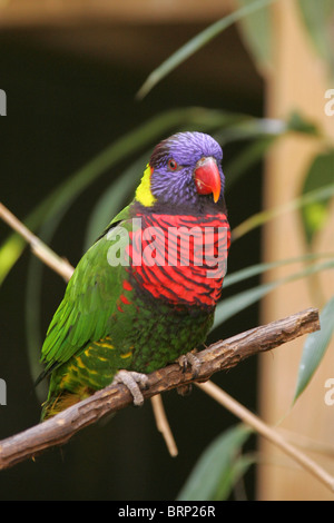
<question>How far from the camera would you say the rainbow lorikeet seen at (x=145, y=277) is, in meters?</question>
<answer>0.524 m</answer>
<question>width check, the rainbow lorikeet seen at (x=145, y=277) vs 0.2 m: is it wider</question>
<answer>no</answer>
